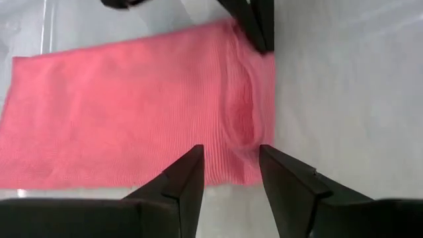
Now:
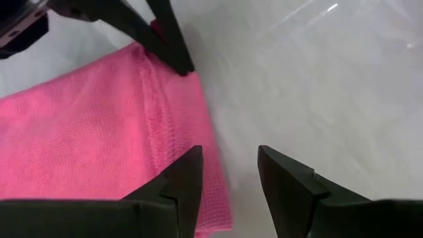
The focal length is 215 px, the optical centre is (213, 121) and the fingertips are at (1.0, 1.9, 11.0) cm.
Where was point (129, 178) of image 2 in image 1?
[201, 125]
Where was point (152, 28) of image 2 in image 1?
[253, 8]
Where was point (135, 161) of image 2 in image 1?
[207, 115]
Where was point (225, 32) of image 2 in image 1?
[307, 19]
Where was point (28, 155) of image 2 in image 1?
[128, 90]
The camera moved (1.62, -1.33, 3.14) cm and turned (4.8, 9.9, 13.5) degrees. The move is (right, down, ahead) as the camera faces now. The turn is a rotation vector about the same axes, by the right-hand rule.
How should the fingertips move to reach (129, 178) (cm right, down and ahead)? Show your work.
In image 1: (201, 125)
Lens distortion: small
Without the rotation = (201, 125) rotated by (-4.8, -9.9, -13.5) degrees = (167, 151)
Disparity in x = 167 − 129 = 38 px
Pixels from centre = 167 − 213 = -46 px
Depth = (focal length × move right − pixels from centre × move ahead) / disparity = (215 × 1.62 − (-46) × 3.14) / 38 = (348.3 − (-144.44)) / 38 = 492.74 / 38 = 13.0 cm
Right of the camera = (x − centre x) × depth / focal length = (129 − 213) × 13.0 / 215 = -5.1 cm
Down from the camera = (y − centre y) × depth / focal length = (178 − 121) × 13.0 / 215 = 3.4 cm
From the fingertips = (right, down, depth) − fingertips = (-5.1, 3.4, 13.0) − (1.0, 1.9, 11.0) = (-6.1, 1.5, 2.0) cm
If I closed now, would that point be between the fingertips? no
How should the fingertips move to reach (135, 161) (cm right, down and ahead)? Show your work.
In image 1: (207, 115)
Lens distortion: small
Without the rotation = (207, 115) rotated by (-4.8, -9.9, -13.5) degrees = (170, 139)
Disparity in x = 170 − 135 = 35 px
Pixels from centre = 170 − 213 = -43 px
Depth = (focal length × move right − pixels from centre × move ahead) / disparity = (215 × 1.62 − (-43) × 3.14) / 35 = (348.3 − (-135.02)) / 35 = 483.32 / 35 = 13.8 cm
Right of the camera = (x − centre x) × depth / focal length = (135 − 213) × 13.8 / 215 = -5.0 cm
Down from the camera = (y − centre y) × depth / focal length = (161 − 121) × 13.8 / 215 = 2.6 cm
From the fingertips = (right, down, depth) − fingertips = (-5.0, 2.6, 13.8) − (1.0, 1.9, 11.0) = (-6.0, 0.7, 2.8) cm
If I closed now, would that point be between the fingertips? no
